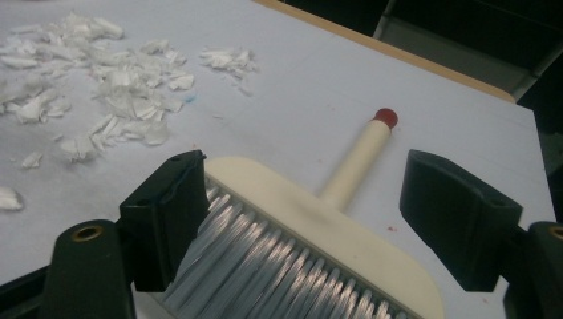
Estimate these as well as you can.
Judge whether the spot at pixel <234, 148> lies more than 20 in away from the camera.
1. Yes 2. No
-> 2
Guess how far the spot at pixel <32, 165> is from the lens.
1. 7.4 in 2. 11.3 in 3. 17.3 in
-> 1
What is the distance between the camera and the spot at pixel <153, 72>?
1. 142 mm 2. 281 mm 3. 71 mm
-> 2
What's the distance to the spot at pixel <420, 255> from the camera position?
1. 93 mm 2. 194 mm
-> 2
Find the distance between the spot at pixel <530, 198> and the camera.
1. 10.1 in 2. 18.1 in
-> 1
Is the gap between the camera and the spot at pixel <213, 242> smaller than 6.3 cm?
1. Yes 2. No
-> 2
